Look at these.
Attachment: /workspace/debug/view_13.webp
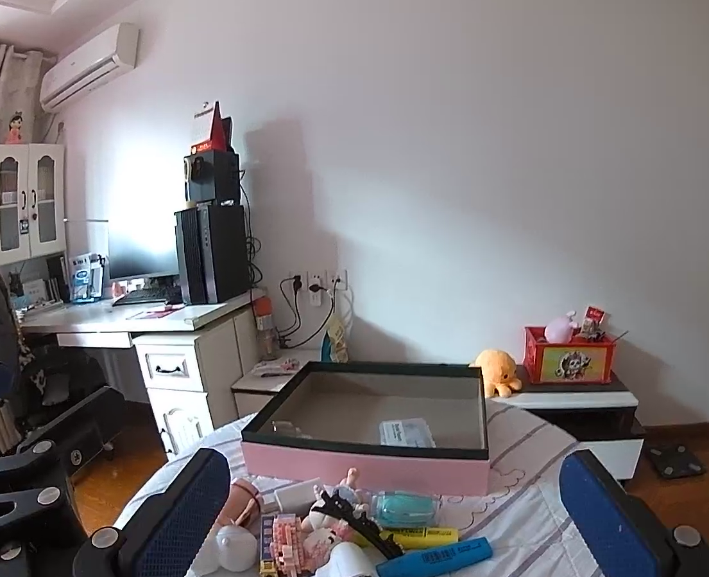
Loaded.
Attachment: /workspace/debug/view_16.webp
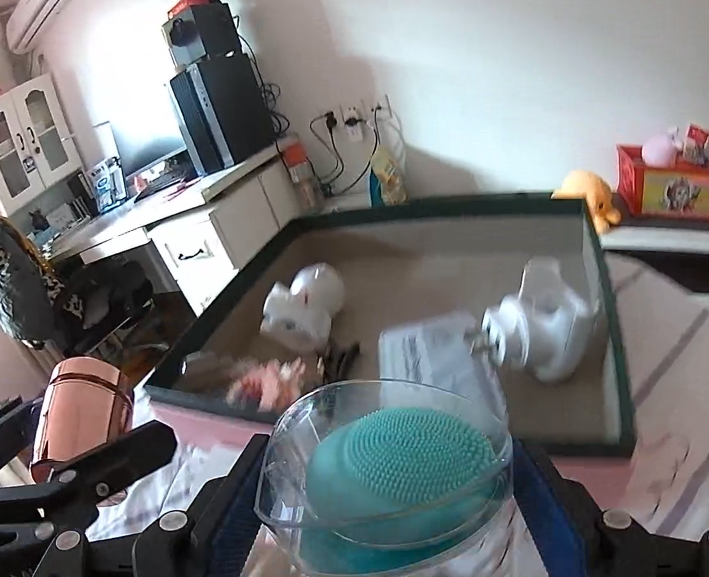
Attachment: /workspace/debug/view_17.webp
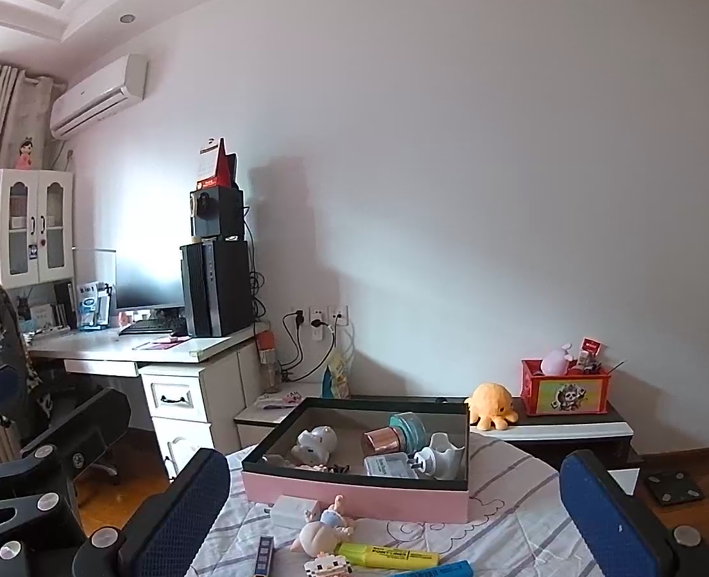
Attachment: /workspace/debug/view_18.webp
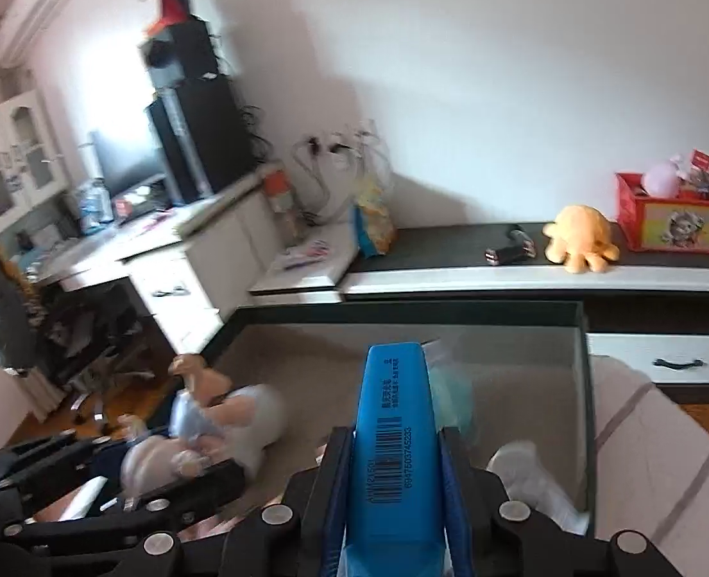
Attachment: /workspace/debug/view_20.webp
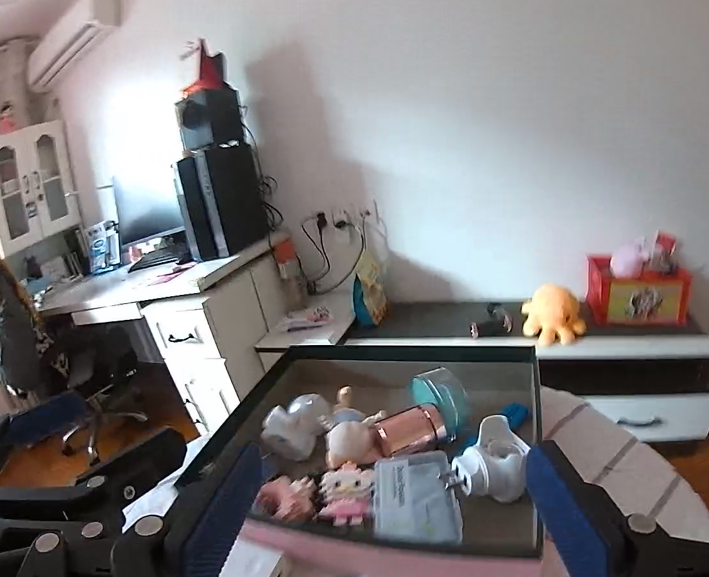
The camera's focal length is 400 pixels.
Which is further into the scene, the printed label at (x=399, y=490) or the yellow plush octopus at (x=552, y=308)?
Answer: the yellow plush octopus
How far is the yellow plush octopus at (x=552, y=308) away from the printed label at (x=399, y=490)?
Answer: 93.1 cm
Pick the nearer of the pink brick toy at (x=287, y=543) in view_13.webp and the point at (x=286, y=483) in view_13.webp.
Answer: the pink brick toy at (x=287, y=543) in view_13.webp
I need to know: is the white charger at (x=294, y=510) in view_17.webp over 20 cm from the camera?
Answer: yes
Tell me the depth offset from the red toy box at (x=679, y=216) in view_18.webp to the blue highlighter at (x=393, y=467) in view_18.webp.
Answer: -67.3 cm
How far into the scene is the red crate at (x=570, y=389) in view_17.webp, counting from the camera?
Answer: 127.0 cm
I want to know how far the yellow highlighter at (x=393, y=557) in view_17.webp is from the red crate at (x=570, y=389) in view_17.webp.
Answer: 121.9 cm
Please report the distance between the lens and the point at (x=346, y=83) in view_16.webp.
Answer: 124.0 cm
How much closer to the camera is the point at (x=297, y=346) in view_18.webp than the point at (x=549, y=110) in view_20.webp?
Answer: 75.2 cm
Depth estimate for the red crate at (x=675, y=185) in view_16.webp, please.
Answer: 81.4 cm
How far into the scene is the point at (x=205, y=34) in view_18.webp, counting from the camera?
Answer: 104.4 cm
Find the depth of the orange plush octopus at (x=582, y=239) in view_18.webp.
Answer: 84.9 cm
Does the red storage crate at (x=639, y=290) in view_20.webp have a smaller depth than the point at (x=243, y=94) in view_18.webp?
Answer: yes
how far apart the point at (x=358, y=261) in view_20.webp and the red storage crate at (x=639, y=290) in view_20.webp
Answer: 95.5 cm
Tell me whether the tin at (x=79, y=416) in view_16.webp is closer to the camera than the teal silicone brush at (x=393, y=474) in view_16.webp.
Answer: no
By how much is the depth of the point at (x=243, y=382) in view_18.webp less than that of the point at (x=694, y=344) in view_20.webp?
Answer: 50.6 cm
